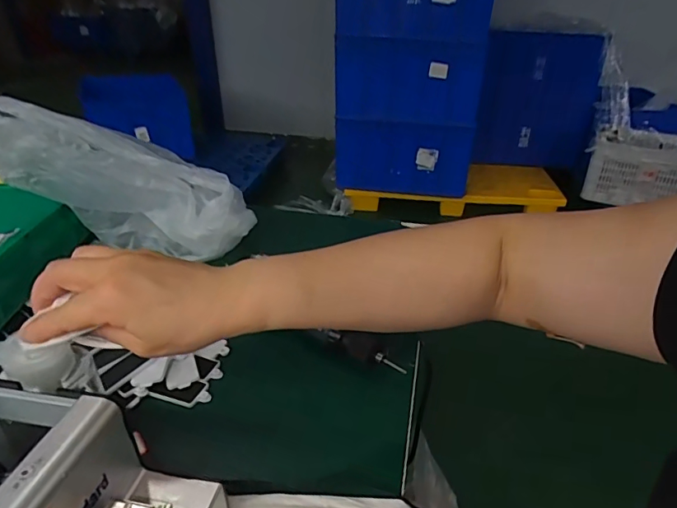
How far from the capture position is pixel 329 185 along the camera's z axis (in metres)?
2.295

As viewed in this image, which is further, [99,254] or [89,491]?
[99,254]

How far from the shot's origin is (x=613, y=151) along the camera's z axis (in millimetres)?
2101

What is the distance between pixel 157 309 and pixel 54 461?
0.098m

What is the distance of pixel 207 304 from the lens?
31.5 cm

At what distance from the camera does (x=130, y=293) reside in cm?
30.3

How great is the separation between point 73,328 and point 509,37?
2.432m

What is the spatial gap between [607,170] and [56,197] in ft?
7.232

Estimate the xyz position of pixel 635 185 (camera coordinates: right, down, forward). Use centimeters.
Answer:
(133.5, -30.6, 204.4)

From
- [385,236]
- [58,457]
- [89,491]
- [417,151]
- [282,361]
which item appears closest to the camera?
[58,457]

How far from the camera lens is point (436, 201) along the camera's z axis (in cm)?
227.5

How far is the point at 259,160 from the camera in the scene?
2515 millimetres

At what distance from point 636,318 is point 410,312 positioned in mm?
148

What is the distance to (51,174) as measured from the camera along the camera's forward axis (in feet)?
1.852

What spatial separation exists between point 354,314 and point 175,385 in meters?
0.233

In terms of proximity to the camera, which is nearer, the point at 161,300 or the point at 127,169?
the point at 161,300

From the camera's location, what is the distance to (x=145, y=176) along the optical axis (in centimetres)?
60.1

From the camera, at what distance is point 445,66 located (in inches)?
78.93

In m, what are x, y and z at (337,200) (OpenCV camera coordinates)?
(-0.003, -0.255, 2.273)

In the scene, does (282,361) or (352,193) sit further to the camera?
(352,193)

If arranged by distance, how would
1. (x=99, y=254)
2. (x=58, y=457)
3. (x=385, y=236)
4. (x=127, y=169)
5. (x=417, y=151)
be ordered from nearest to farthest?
(x=58, y=457)
(x=99, y=254)
(x=385, y=236)
(x=127, y=169)
(x=417, y=151)

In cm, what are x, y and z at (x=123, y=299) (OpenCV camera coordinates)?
(-13.5, 2.9, 30.1)

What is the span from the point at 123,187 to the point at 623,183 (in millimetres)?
2147
